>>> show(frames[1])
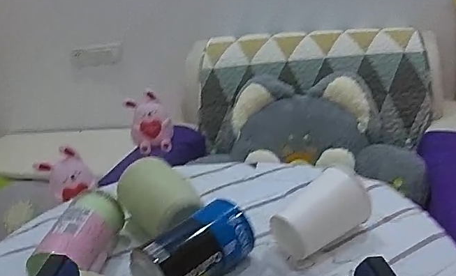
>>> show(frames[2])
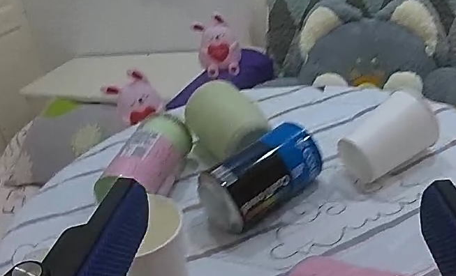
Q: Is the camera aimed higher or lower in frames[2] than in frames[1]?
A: Lower
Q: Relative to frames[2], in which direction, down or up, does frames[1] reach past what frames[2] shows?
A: Up
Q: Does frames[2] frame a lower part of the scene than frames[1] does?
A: Yes
